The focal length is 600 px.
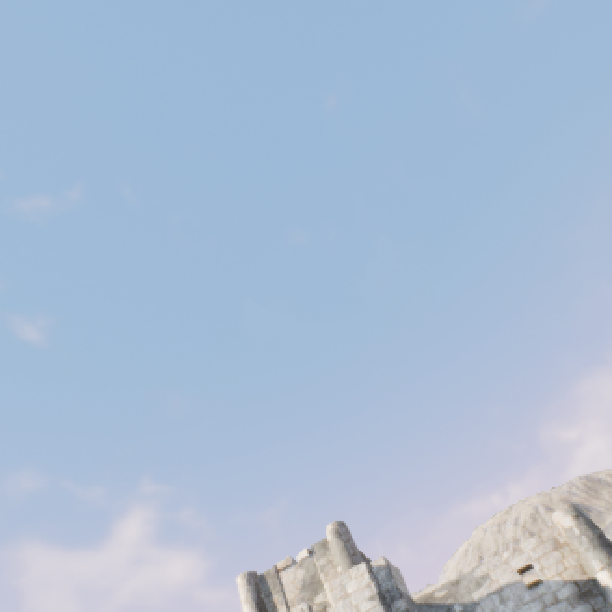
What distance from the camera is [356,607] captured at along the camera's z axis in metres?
16.5

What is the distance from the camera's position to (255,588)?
24.5 metres

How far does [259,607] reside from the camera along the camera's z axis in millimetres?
23738

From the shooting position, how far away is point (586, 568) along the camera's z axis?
17366mm
